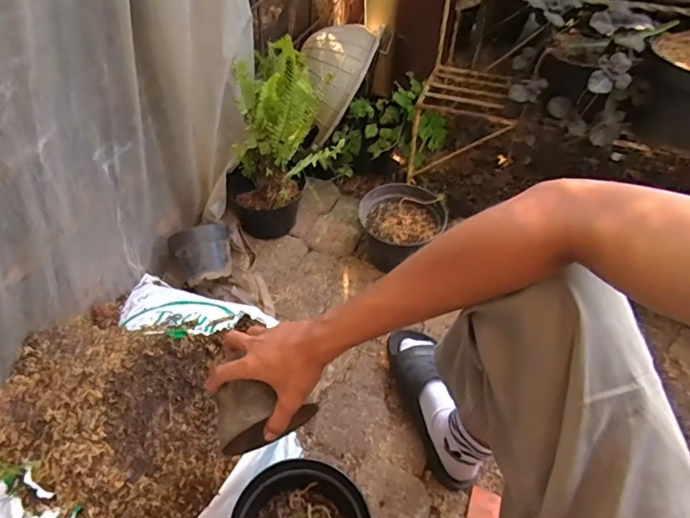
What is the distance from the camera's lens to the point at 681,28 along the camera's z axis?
2.996 feet

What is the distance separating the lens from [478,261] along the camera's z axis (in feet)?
1.278

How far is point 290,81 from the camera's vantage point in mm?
870

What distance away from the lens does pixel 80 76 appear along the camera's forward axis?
0.619 meters

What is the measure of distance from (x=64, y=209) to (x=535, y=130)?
2.802 feet

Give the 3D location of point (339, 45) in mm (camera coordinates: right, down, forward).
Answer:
(-15, -508, 1124)

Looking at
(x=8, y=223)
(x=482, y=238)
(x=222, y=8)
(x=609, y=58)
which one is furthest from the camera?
(x=609, y=58)

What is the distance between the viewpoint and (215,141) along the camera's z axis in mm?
871

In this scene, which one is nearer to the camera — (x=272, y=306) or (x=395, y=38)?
(x=272, y=306)

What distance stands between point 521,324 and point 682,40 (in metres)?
0.844

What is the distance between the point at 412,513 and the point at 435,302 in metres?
0.451

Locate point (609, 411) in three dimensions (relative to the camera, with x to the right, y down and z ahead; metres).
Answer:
(0.202, 0.116, 0.372)

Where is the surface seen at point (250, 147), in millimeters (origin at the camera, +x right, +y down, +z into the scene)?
(-183, -216, 910)

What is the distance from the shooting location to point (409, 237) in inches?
37.52

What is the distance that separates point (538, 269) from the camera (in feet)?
1.225

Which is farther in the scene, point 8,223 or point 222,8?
point 222,8

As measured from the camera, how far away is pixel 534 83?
919 mm

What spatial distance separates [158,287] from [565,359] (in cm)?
72.2

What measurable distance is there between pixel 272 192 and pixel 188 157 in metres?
0.205

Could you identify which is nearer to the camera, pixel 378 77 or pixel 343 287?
pixel 343 287

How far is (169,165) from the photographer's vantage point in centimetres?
85.0

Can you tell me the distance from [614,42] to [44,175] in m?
0.964

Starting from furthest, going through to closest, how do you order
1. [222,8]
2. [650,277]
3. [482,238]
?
[222,8] → [482,238] → [650,277]
